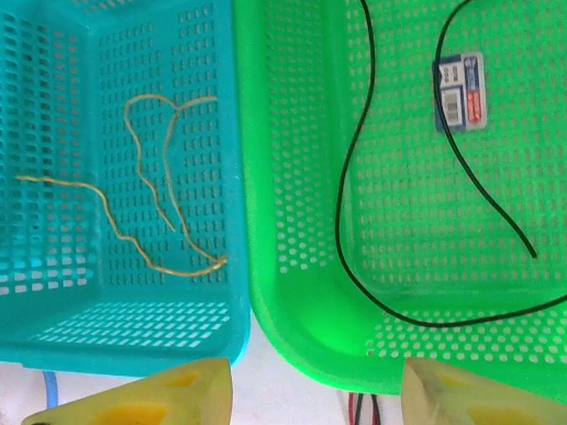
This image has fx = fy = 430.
(1) To centre the small tag seen at (463, 90) by extending the frame, which side should I extend, left or right?
Solution: Right
(2) To push the small tag seen at (463, 90) aside, should the gripper travel along the right or left part of the frame?
Solution: Right
